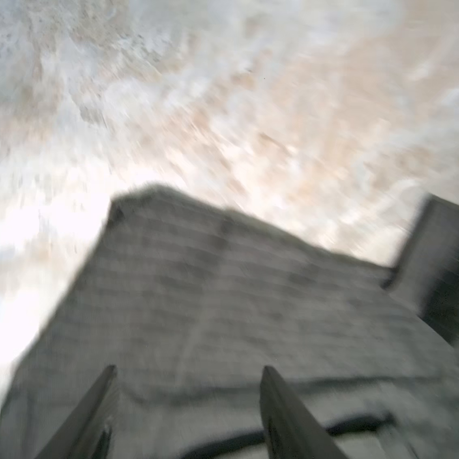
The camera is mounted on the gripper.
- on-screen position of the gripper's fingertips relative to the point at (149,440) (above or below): above
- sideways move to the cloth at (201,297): 11 millimetres right
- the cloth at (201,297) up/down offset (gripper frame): 51 millimetres down
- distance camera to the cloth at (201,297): 204 millimetres
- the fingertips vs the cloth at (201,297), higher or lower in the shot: lower
